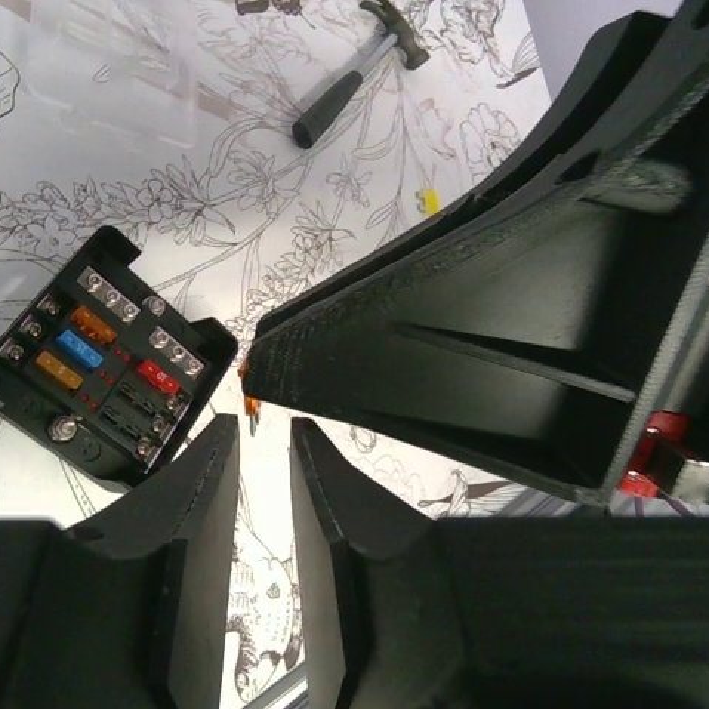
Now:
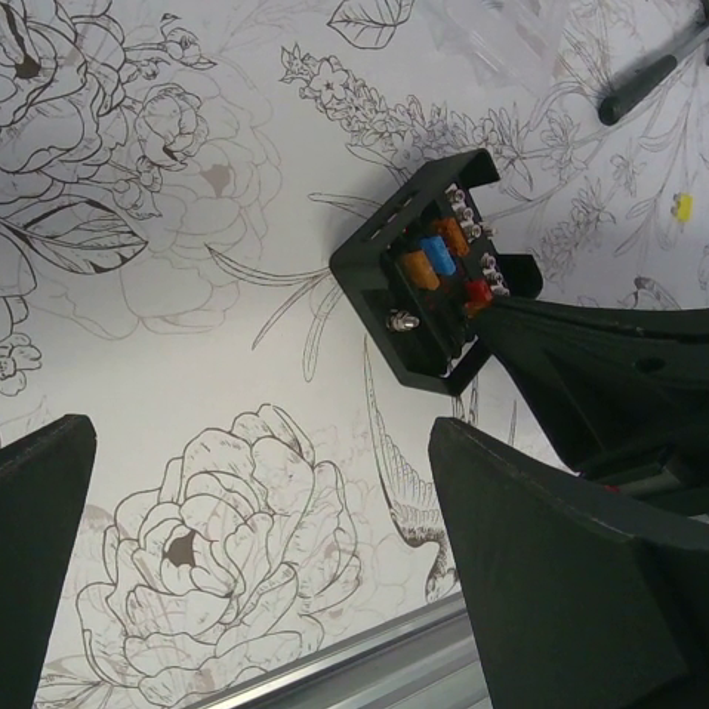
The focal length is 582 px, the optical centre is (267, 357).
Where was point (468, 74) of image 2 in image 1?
[112, 143]
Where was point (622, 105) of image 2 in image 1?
[314, 128]
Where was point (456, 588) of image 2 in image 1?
[282, 669]
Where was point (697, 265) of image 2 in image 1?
hidden
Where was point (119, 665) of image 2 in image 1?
out of view
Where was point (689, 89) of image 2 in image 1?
[395, 94]
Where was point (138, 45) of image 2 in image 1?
out of view
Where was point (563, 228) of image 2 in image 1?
[289, 259]
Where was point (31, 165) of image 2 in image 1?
out of view
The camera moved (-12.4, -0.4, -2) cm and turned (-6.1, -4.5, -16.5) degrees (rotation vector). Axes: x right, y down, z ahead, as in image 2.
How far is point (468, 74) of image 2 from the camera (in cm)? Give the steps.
Same point in image 1: (112, 143)
Lens distortion: small
With the camera's turn undone = (112, 143) rotated by (6.1, 4.5, 16.5) degrees = (231, 43)
Shift in x = 231 - 468 = -237 px
Pixels from centre = 231 - 267 = -36 px
Depth = (focal length * move right - pixels from centre * move ahead) / shift = (582 * (-12.4) - (-36) * (-2)) / (-237) = (-7216.8 - 72) / (-237) = -7288.8 / (-237) = 30.8 cm
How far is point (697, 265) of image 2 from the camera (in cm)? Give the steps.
Same point in image 1: hidden, so can't triangulate
Depth ~ 46.3 cm
